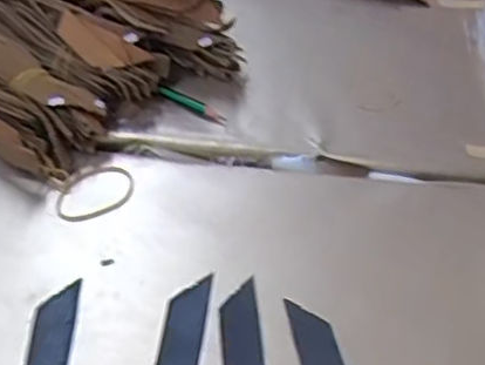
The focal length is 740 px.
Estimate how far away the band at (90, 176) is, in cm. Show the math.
Edge pixels: (55, 207), (134, 180)
Physical span ≈ 5.3 cm
Apparent span = √((134 - 55)² + (207 - 180)²) = 83 px
Depth = focal length × physical span / apparent span = 740 × 5.3 / 83 = 47.3 cm
